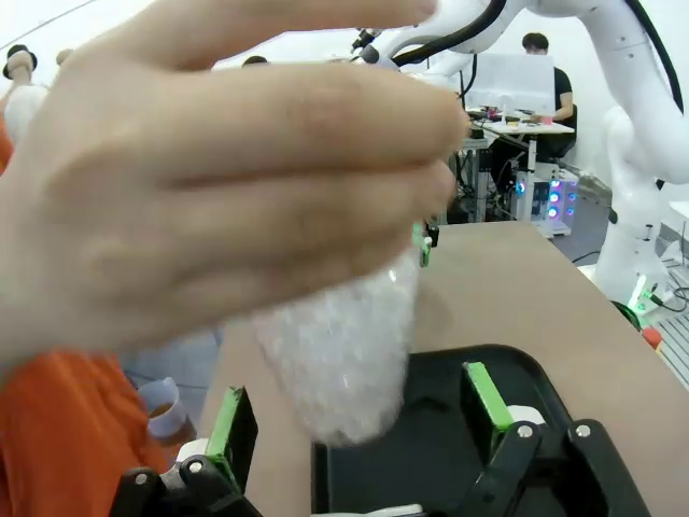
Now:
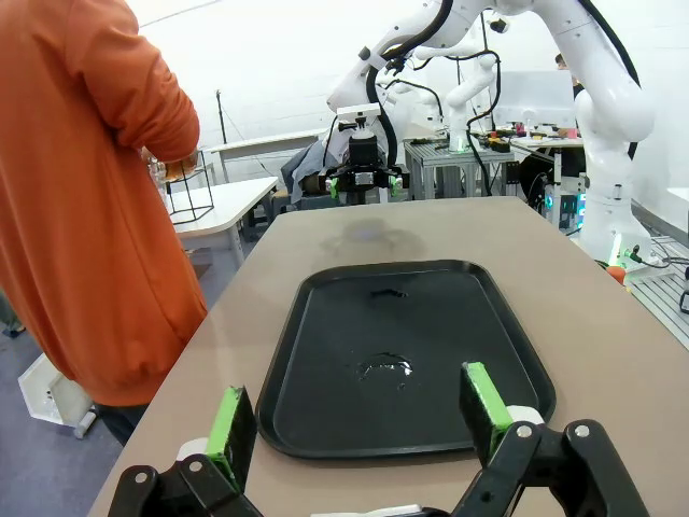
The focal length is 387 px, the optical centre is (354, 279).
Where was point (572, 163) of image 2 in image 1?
[545, 148]
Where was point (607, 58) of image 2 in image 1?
[659, 86]
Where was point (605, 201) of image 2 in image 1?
[633, 241]
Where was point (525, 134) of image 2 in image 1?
[500, 119]
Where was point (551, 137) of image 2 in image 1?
[525, 122]
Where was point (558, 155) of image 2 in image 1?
[533, 142]
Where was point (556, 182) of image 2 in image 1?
[529, 169]
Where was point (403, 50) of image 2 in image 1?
[422, 53]
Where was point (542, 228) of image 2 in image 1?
[570, 276]
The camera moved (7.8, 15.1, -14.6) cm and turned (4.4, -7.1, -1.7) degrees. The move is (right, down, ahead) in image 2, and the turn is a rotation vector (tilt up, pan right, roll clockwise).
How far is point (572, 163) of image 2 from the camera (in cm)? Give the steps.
Match in image 1: (545, 148)
Lens distortion: too large to triangulate
Estimated depth ≈ 245.1 cm
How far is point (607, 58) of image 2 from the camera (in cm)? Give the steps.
Match in image 1: (659, 86)
Lens distortion: too large to triangulate
Estimated depth ≈ 53.5 cm
